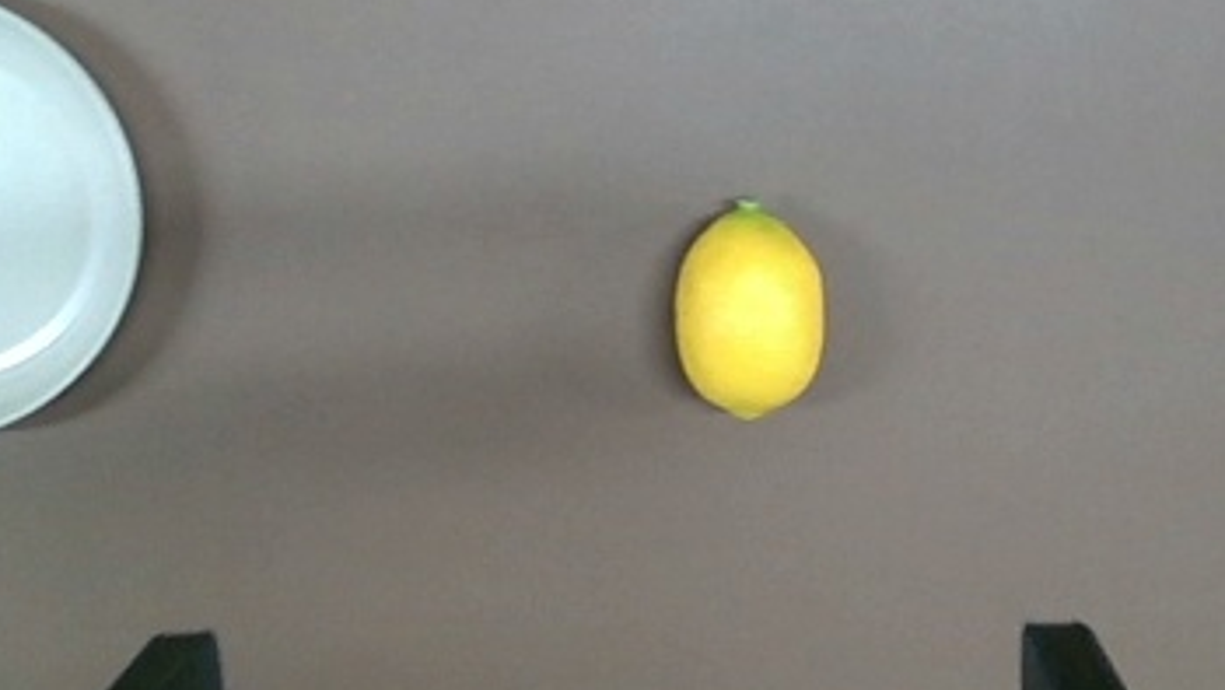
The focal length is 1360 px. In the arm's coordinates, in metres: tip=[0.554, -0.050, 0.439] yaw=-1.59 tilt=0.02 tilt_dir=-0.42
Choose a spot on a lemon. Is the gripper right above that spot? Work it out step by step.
Lemon: at (750, 285)
Going straight down, the gripper lands at: (673, 193)
Error right in the image ≈ 0.033 m
Error up in the image ≈ -0.031 m
Image right, in the arm's axes = (cos(yaw), sin(yaw)) = (cos(-1.59), sin(-1.59)) = (-0.019, -1.000)
Image up, in the arm's axes = (-sin(yaw), cos(yaw)) = (1.000, -0.019)
Move = error right * image right + error up * image up = 0.033 * (-0.019, -1.000) + (-0.031) * (1.000, -0.019) = (-0.032, -0.032) m
Target = tip + move = (0.554, -0.050) + (-0.032, -0.032) = (0.522, -0.082) m
Length of the move = sqrt((-0.032)^2 + (-0.032)^2) = 0.045 m
Lined up (within 0.02 m)? 0.045 >= 0.02, so no
